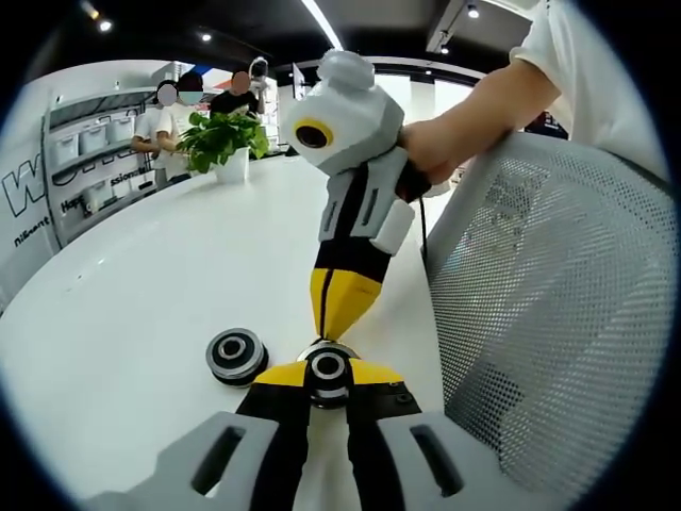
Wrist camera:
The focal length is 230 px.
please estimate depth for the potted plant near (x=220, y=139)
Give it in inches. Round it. 25in.
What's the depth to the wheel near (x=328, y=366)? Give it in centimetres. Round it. 12cm.
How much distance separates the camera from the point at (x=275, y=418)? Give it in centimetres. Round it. 6cm.
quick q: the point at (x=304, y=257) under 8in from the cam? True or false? False.
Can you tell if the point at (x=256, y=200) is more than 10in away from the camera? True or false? True.
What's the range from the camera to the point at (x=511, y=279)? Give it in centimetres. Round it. 14cm.
